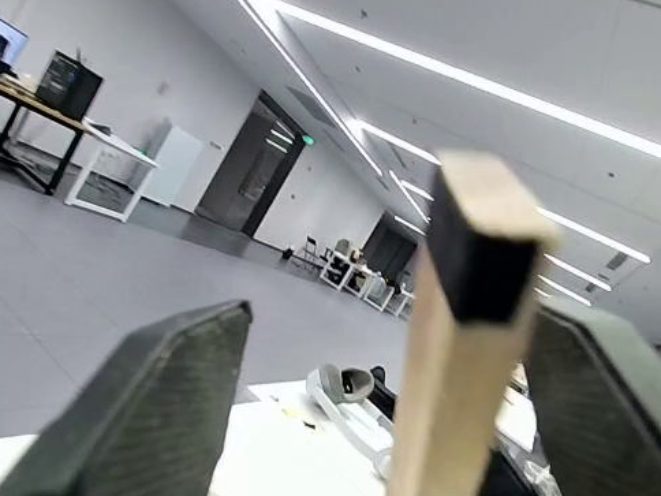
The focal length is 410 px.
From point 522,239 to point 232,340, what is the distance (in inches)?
2.48

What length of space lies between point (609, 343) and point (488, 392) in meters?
0.022

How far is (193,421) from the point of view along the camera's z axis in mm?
71

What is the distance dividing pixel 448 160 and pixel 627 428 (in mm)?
54

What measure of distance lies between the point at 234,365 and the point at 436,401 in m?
0.045

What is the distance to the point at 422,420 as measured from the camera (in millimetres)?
81

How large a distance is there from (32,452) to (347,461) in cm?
77.9

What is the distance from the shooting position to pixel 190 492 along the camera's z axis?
7.0cm

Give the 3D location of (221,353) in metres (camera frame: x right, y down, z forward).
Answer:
(-0.022, 0.022, 0.085)

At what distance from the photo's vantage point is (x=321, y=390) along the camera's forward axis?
85.5 cm

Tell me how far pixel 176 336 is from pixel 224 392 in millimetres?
22

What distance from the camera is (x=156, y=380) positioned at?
0.204 ft

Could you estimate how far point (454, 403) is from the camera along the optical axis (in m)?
0.075

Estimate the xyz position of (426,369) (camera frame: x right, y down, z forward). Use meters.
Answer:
(0.020, 0.025, 0.080)

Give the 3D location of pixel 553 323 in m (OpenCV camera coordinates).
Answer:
(0.041, 0.014, 0.073)

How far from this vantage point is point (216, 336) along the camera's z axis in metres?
0.083

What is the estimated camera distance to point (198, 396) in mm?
74

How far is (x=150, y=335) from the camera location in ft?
0.230
